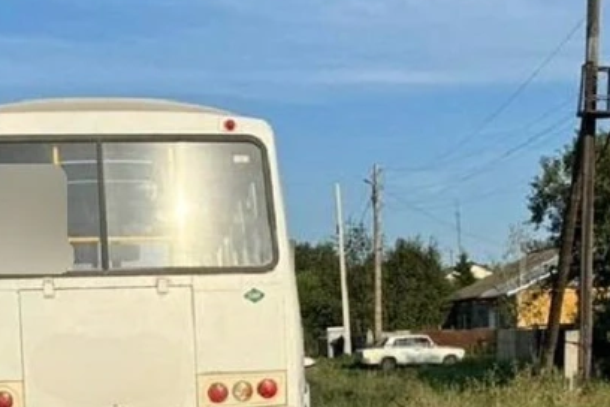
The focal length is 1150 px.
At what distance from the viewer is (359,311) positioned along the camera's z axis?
6921cm

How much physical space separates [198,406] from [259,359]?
541 millimetres

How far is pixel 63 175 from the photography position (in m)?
8.26

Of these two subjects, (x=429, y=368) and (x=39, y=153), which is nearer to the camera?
(x=39, y=153)

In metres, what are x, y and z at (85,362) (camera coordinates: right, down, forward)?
(-1.52, 1.11, 7.98)

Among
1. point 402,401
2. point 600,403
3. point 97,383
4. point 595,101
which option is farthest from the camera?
point 595,101

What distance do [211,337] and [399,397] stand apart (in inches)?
538

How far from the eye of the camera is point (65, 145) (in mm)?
8295

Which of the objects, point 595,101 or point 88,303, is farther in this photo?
point 595,101

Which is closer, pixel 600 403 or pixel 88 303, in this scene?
pixel 88 303

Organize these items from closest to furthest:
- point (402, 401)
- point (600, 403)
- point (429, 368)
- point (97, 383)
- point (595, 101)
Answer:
point (97, 383) < point (600, 403) < point (402, 401) < point (595, 101) < point (429, 368)

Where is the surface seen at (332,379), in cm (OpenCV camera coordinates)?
(80, 508, 3308)

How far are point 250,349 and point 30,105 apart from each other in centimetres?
253

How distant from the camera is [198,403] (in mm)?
8054

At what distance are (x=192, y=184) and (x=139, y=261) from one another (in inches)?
26.7

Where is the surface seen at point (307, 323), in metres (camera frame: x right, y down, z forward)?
(0.13, 7.06, 67.24)

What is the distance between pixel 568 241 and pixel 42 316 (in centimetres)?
1680

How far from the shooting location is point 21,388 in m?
7.89

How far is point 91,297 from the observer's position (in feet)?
26.5

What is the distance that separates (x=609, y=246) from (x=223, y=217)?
20194 mm

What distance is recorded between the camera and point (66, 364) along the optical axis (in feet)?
26.1

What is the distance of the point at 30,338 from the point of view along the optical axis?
7.95 meters

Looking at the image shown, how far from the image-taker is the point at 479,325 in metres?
73.8
